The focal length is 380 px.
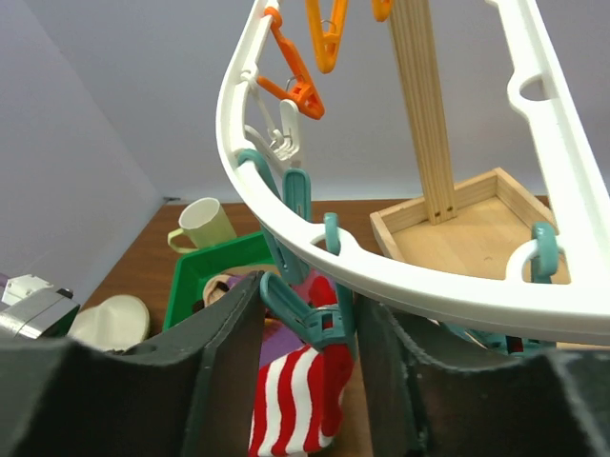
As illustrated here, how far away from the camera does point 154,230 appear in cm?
90.1

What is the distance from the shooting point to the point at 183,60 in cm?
69.6

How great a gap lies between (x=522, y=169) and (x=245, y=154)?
63.3cm

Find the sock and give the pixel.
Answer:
[295,400]

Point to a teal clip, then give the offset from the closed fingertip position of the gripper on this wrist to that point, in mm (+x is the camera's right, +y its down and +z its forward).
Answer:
(315, 319), offset (2, 15, -4)

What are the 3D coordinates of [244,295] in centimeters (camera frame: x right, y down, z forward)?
(-2.1, 1.9, 11.5)

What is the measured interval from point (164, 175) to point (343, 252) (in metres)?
0.943

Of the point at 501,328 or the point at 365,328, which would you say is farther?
the point at 365,328

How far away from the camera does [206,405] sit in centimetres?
7.0

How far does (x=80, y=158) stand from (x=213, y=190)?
0.294m

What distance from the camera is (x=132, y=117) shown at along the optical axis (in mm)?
838

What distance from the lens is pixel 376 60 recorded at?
589mm

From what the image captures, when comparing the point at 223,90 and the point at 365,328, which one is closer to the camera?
the point at 365,328

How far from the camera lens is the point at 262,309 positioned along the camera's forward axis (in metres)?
0.138

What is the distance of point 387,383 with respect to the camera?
0.295ft

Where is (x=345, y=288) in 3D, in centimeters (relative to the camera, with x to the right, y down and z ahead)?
(1.1, 1.9, 12.9)

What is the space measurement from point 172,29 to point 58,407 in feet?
2.507

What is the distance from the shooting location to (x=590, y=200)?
0.278 feet

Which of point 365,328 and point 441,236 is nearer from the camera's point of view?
point 365,328
